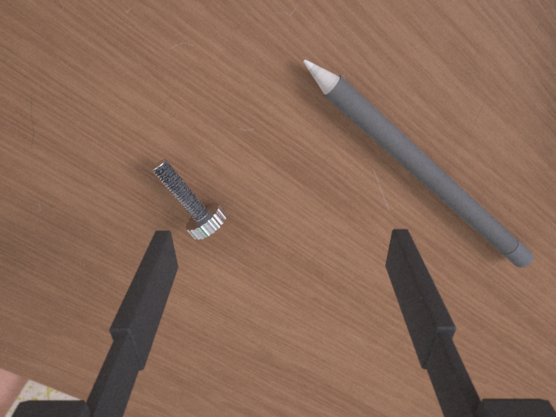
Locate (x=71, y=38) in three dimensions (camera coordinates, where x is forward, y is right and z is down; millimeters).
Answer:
(141, -79, -65)

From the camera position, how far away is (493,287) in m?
0.202

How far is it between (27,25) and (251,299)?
0.537 feet

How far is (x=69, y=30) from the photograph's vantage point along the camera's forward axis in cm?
13.9

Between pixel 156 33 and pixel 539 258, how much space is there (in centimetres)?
20.8

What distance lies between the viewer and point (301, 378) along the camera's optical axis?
257 mm

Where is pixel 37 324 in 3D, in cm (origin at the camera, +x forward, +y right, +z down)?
(23.7, -15.4, 7.5)

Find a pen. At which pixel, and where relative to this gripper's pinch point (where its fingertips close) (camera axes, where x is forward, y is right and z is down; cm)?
[418,163], offset (2.3, 5.7, -3.3)

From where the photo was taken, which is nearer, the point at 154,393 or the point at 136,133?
the point at 136,133

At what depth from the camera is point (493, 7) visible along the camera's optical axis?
0.423ft

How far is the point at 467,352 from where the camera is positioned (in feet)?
0.766

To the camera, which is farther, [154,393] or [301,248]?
[154,393]

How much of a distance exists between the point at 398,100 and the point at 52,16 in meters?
0.135

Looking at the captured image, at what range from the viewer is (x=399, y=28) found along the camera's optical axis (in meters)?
0.134

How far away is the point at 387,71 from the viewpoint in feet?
0.467

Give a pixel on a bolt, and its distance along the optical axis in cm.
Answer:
(200,214), 16.8 cm

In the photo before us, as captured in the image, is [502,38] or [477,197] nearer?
[502,38]

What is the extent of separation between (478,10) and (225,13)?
9.0 cm

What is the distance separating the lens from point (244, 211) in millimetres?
181
